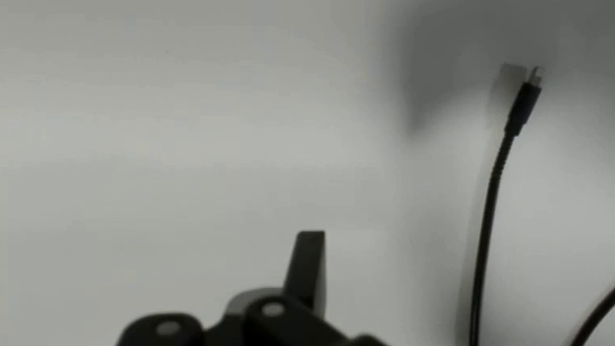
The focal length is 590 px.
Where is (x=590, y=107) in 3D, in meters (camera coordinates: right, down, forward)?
(0.107, -0.025, 0.212)

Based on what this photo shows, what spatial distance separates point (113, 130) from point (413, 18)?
0.398 feet

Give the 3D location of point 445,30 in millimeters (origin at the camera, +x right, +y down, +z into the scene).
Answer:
(51, -53, 216)

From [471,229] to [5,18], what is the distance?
0.19 metres

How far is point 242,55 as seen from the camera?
0.23 metres

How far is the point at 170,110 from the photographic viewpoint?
9.16 inches

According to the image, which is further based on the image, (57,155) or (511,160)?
(57,155)

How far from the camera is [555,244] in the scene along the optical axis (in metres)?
0.22

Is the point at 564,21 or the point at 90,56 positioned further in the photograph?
the point at 90,56

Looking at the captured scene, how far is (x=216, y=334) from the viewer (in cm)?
11.8

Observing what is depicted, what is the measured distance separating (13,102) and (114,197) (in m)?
0.05

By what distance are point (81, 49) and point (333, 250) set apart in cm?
12.1

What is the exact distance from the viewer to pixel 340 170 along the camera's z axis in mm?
227

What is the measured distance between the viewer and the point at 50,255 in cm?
24.5

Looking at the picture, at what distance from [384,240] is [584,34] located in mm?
108

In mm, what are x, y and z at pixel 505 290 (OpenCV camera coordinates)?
(78, 47, 225)

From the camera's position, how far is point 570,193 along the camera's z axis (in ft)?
0.71

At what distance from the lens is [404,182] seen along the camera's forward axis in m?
0.22

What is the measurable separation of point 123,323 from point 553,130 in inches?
7.29

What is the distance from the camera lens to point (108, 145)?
23.7cm

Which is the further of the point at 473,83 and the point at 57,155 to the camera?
the point at 57,155
